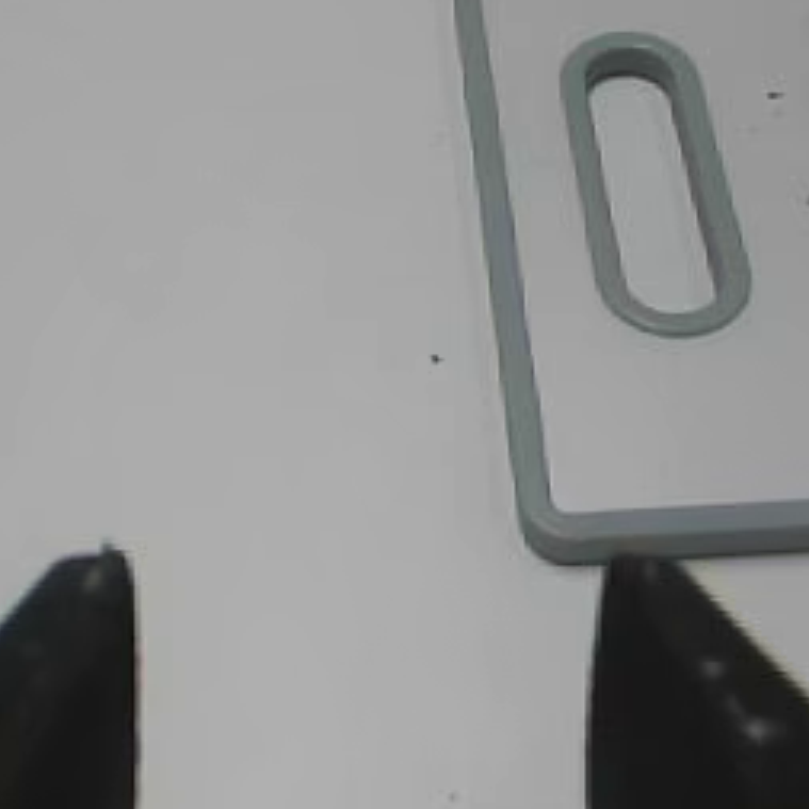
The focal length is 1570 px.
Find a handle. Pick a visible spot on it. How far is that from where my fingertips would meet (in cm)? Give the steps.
Where the fingertips would meet: at (364, 680), depth ≈ 12.0 cm
Handle: at (621, 55), depth ≈ 46.3 cm
Forward = object depth - fingertip depth = 46.3 - 12.0 = 34.3 cm
Right of the fingertips ≈ 8.2 cm
Down from the fingertips ≈ -9.2 cm
Total distance = √(forward² + right² + down²) = √(34.3² + 8.2² + (-9.2)²) = 36.4 cm
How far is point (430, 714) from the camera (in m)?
0.347
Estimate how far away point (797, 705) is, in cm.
9.5
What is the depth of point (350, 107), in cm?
46.4
